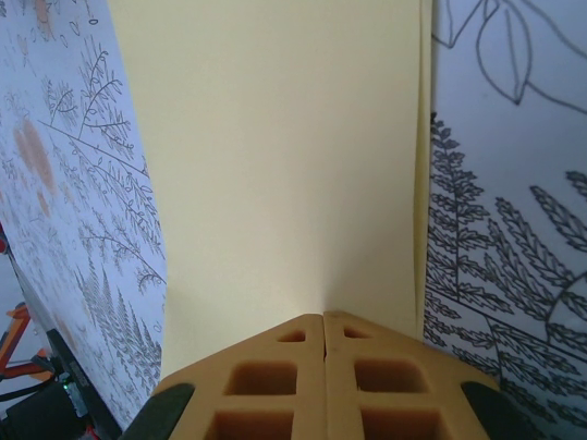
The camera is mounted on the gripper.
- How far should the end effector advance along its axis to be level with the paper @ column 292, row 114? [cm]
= 0.7
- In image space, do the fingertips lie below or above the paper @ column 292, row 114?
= below
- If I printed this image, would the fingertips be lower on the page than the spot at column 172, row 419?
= no
